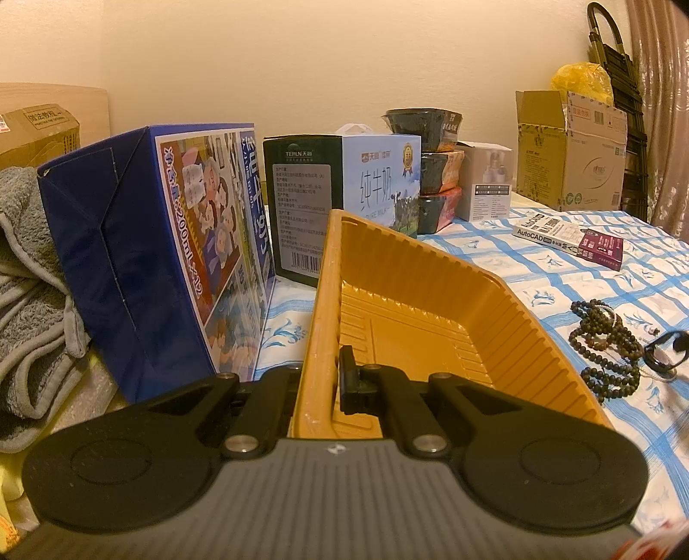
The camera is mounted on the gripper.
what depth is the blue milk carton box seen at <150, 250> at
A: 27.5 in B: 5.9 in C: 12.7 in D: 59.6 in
B: 5.9 in
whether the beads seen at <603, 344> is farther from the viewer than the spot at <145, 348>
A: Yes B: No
A: Yes
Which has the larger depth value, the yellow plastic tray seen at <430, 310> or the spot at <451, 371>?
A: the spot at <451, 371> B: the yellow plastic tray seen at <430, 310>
B: the yellow plastic tray seen at <430, 310>
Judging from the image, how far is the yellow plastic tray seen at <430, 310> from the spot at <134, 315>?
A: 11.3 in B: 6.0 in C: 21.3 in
A: 11.3 in
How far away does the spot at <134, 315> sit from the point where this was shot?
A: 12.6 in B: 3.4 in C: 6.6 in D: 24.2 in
C: 6.6 in
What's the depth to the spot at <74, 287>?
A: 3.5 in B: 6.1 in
B: 6.1 in
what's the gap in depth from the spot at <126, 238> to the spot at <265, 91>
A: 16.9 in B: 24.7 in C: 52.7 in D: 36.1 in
D: 36.1 in
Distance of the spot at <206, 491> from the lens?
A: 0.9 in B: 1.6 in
B: 1.6 in
